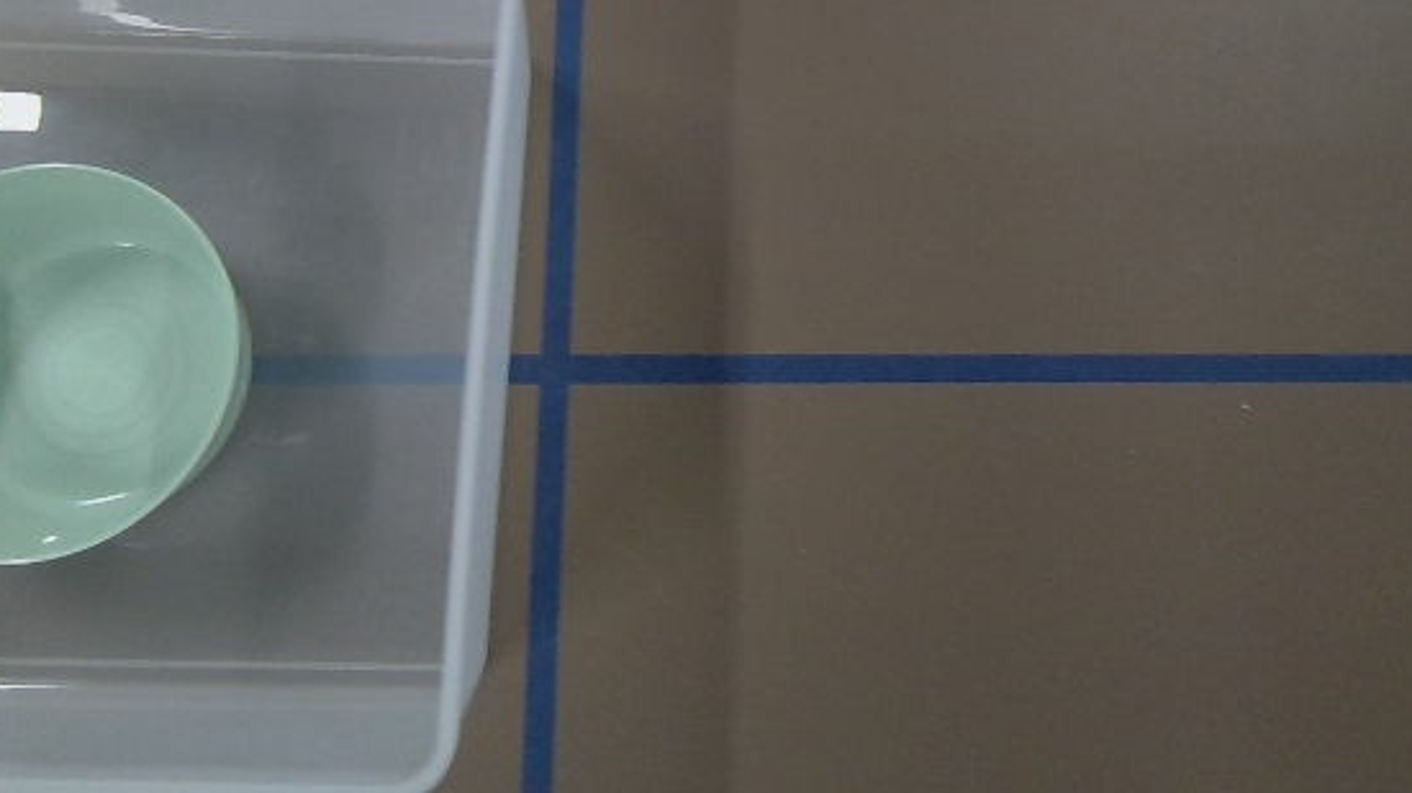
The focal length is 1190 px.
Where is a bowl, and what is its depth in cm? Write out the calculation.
Position in the image: (86, 329)
Edges: (87, 168), (87, 547)
Span in the image = 547 - 168 = 379 px
True span ≈ 11.8 cm
Distance from the camera = focal length · true span / span in the image = 1190 · 11.8 / 379 = 37.1 cm
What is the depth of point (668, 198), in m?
0.423
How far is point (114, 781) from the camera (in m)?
0.282
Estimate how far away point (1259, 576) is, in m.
0.409
